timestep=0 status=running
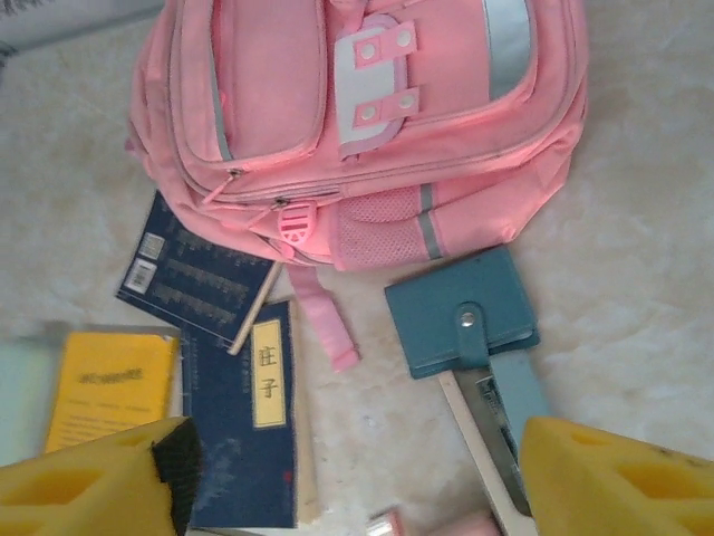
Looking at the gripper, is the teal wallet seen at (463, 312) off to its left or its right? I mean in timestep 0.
right
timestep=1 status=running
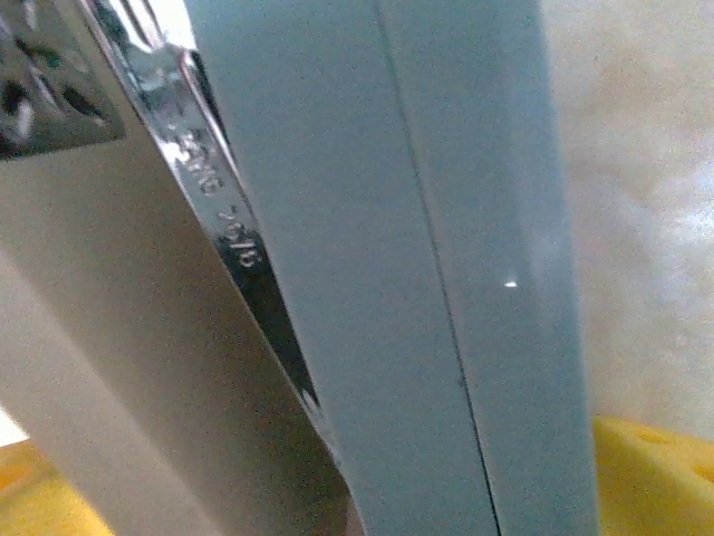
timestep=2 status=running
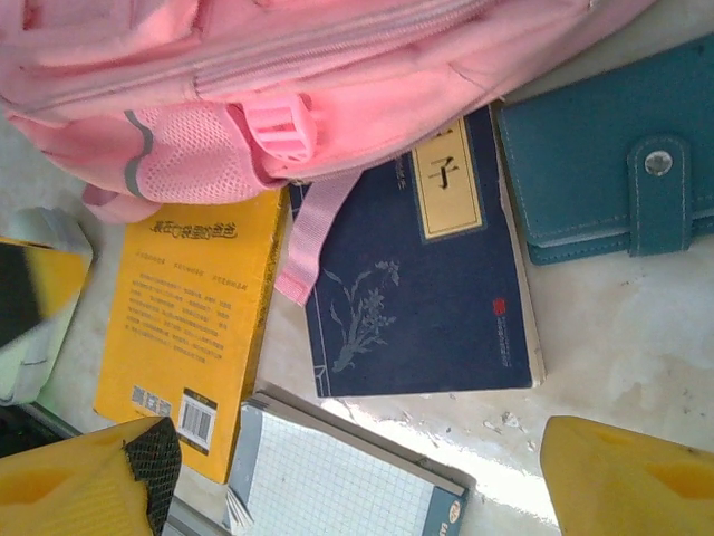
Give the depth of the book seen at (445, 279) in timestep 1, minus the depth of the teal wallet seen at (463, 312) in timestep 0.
-294 millimetres
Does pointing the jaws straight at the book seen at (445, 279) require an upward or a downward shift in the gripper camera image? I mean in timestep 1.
up
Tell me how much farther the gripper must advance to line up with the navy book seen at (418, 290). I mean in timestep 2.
133 millimetres
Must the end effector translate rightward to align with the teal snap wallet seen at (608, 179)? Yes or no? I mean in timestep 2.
yes
